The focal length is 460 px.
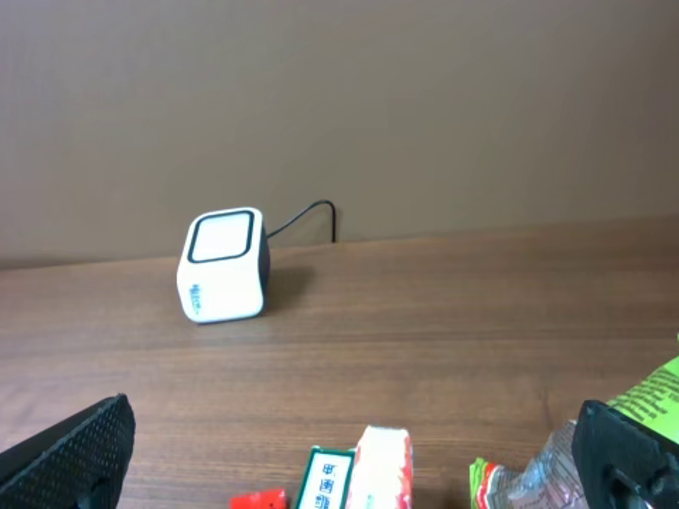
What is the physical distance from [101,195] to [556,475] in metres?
0.677

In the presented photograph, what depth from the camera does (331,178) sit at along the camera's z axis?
61.9 cm

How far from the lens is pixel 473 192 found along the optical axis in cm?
60.1

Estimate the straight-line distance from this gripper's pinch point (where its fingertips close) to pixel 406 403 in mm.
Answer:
275

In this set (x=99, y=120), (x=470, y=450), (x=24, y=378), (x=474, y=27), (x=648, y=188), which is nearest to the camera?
(x=470, y=450)

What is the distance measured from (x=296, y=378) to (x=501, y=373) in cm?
17.2

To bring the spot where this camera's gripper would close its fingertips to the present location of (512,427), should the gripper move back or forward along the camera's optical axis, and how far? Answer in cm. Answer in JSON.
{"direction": "forward", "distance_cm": 22.0}

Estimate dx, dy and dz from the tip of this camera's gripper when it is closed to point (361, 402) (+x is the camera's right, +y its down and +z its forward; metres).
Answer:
(0.015, 0.082, 0.266)

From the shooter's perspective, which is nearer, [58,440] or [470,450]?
[58,440]

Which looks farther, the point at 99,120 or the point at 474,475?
the point at 99,120

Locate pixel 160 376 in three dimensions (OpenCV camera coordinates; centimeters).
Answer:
(-16.7, 11.5, 43.4)

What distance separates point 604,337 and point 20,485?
1.376 feet

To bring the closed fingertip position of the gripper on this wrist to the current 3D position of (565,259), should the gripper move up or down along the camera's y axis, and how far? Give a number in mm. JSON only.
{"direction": "up", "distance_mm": 29}

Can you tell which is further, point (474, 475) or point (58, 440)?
point (474, 475)

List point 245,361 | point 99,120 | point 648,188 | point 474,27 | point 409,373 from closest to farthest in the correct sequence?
point 409,373
point 245,361
point 474,27
point 648,188
point 99,120

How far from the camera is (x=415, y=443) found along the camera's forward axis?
0.317 metres

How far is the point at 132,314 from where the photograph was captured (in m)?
0.554

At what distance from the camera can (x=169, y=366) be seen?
0.446 metres

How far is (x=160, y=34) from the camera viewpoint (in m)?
0.562

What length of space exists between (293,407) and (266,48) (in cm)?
41.8

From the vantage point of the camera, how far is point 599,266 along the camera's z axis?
48.4 centimetres

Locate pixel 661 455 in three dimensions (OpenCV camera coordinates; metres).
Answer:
(0.049, 0.031, 0.068)

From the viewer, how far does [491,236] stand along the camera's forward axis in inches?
23.24

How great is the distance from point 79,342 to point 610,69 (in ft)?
2.205

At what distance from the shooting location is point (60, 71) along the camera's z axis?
1.978 feet

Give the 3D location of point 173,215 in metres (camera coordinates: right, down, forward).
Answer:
(-0.243, -0.057, 0.680)

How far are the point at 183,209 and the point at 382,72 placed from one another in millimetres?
342
